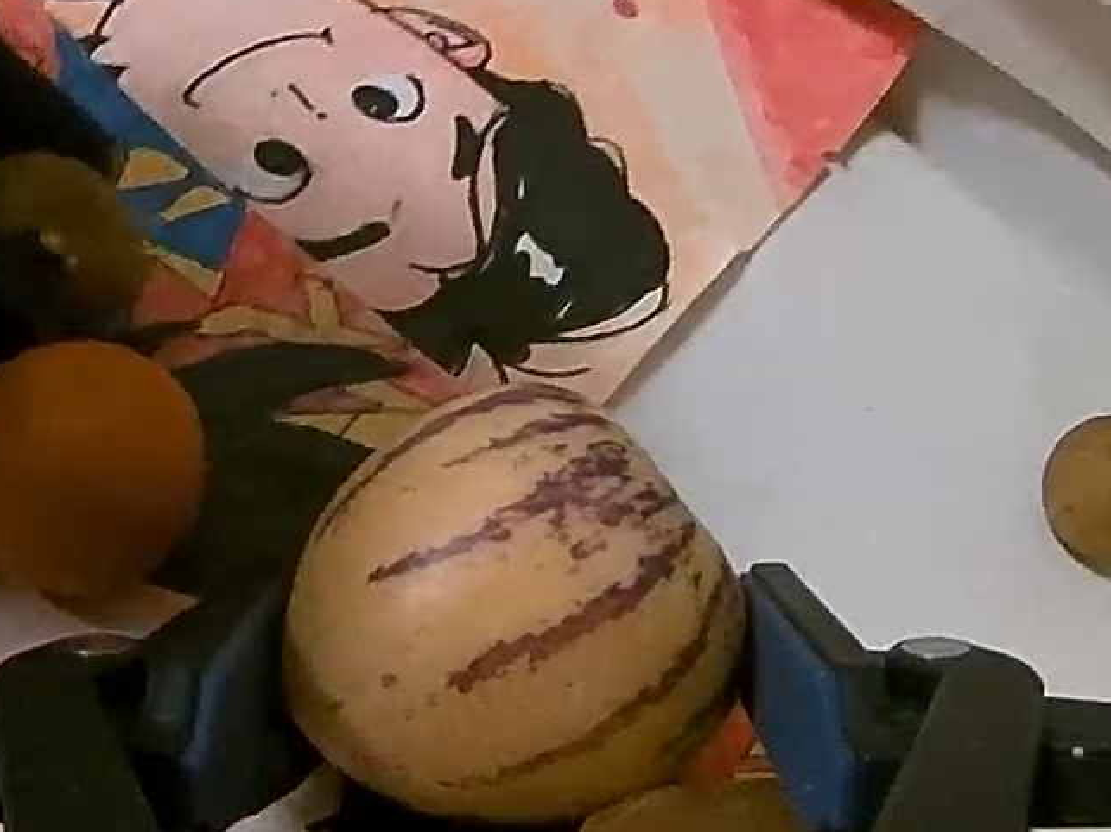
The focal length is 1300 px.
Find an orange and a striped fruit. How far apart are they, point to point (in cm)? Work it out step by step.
Orange: at (75, 461), depth ≈ 15.3 cm
Striped fruit: at (517, 624), depth ≈ 12.3 cm
Offset across the image ≈ 5.6 cm
Depth offset = 15.3 − 12.3 = 3.0 cm
Total distance = √(offset across the image² + depth offset²) = √(5.6² + 3.0²) = 6.4 cm
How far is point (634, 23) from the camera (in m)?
0.301
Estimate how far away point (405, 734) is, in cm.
12.3
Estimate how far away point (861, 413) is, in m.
0.240
